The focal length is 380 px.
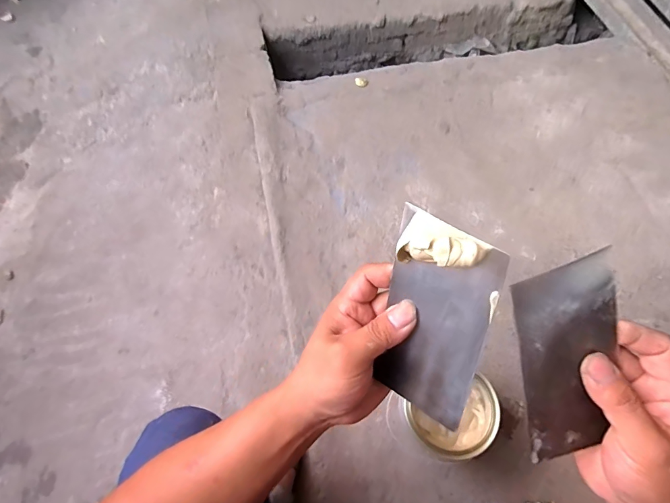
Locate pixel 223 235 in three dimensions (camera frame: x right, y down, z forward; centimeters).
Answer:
(-29.8, -4.2, 102.3)

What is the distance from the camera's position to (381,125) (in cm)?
113.1

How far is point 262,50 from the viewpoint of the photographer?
4.278 ft

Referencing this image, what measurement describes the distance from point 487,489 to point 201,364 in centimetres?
66.2

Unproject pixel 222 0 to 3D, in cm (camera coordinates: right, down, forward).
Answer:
(-42.5, -95.1, 144.9)

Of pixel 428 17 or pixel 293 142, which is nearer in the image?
pixel 293 142

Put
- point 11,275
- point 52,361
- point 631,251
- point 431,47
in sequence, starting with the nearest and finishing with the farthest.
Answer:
1. point 631,251
2. point 52,361
3. point 11,275
4. point 431,47

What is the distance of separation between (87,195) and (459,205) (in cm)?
113.0

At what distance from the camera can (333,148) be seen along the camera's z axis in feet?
3.63

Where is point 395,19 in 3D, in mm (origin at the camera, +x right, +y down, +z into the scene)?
(215, -823, 1360)

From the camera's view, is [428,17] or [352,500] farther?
[428,17]

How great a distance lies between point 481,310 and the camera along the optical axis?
228 mm

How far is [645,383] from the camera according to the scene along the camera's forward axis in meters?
0.25

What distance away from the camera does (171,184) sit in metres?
1.11

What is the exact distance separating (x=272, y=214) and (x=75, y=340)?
24.38 inches

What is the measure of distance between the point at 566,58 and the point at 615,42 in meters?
0.18

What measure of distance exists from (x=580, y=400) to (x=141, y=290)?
0.95 m

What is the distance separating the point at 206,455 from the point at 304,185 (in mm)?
836

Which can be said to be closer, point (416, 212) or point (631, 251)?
point (416, 212)

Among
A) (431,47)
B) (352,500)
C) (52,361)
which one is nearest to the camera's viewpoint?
(352,500)

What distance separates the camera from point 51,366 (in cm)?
100.2

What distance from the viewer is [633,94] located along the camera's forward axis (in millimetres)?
1103

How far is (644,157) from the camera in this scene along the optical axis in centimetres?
103.1
